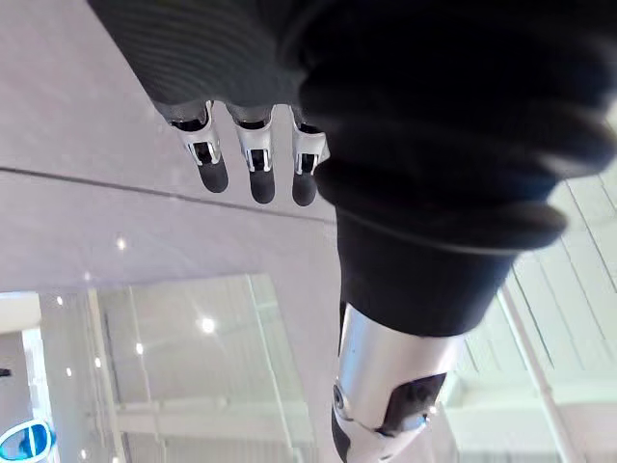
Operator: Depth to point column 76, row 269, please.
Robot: 45.2 cm.
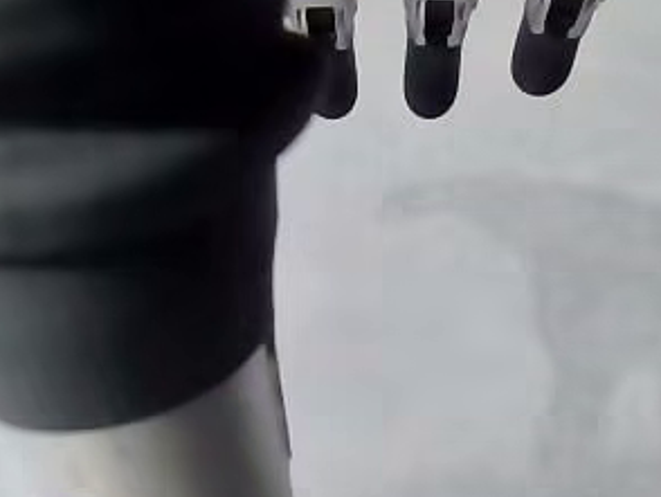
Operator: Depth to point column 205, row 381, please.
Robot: 5.9 cm.
